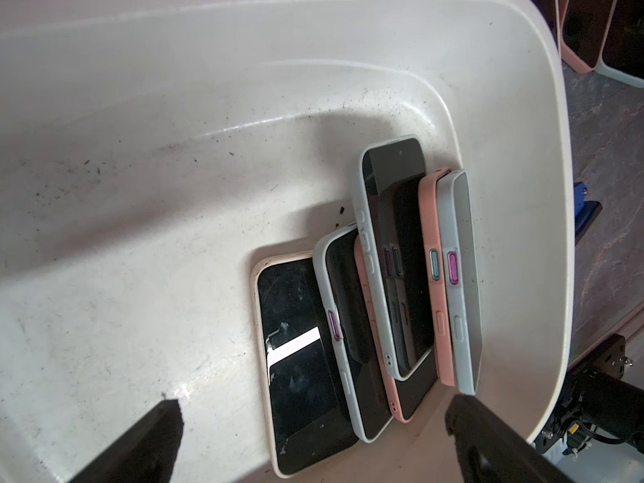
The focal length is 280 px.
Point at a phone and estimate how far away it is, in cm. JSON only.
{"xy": [310, 433], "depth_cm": 21.0}
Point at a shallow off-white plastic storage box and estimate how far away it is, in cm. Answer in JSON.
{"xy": [139, 141], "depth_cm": 14.7}
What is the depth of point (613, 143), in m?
0.339
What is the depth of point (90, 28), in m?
0.081
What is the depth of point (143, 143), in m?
0.148
